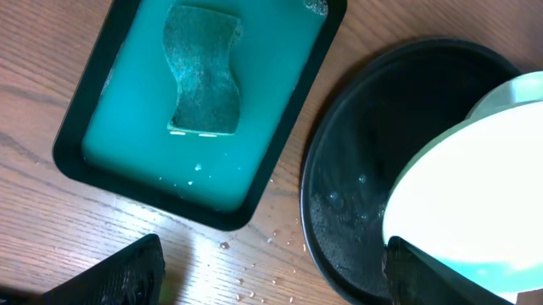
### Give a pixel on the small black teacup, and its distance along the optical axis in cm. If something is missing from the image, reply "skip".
skip

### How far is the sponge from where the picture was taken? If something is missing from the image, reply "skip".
about 25.8 centimeters

